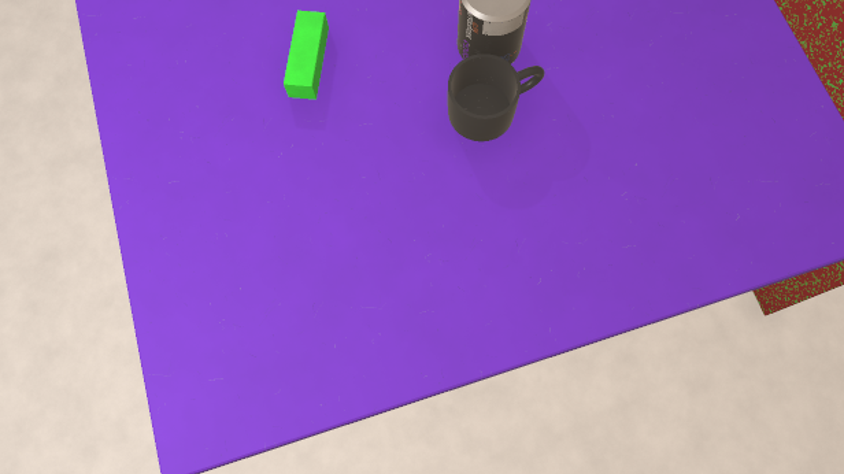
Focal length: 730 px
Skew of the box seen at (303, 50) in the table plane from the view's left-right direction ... 84 degrees
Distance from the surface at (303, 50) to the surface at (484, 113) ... 21.4cm
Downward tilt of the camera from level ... 74 degrees
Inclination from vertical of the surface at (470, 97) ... 90 degrees
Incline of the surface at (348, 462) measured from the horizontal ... 0 degrees
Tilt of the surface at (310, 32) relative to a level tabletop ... 0 degrees
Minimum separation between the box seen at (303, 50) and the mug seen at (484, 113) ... 14.9cm
